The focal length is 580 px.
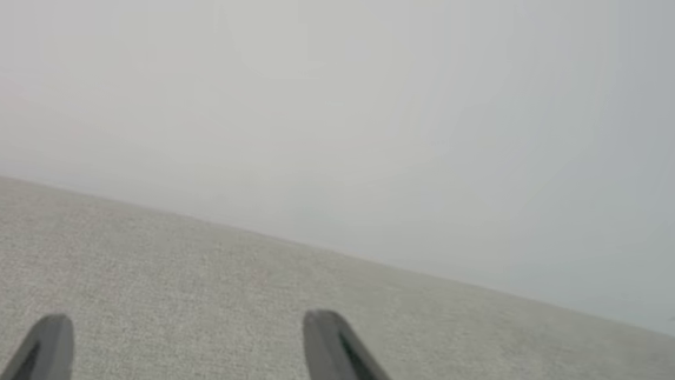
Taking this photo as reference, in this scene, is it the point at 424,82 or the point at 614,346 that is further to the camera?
the point at 424,82

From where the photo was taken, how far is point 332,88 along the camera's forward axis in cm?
61.7

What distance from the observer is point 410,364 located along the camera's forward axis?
337 millimetres

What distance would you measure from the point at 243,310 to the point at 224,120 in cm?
31.0

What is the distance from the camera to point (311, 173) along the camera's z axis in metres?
0.649

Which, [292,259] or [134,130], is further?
[134,130]

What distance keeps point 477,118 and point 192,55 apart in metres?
0.302

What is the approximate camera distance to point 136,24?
0.553 metres

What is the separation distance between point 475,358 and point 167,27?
40.9 centimetres

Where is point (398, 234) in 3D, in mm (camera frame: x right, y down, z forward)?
(67, 52, 698)

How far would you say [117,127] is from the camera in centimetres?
58.6

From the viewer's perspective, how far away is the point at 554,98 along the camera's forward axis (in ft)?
2.186

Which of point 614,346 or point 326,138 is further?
point 326,138

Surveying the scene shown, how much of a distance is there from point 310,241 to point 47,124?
32.0 centimetres

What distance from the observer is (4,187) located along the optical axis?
1.312 feet

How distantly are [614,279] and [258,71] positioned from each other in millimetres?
495

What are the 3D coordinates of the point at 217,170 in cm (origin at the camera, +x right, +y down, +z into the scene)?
(-12.9, -2.3, 62.7)

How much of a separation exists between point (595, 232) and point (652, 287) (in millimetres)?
118

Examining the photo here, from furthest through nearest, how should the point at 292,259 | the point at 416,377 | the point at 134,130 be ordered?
the point at 134,130 → the point at 292,259 → the point at 416,377

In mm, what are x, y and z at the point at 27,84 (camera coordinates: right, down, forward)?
(-313, -113, 550)

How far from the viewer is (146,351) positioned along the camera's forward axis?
282 mm

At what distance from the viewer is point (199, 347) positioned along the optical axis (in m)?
0.296

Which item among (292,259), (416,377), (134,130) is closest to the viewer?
(416,377)
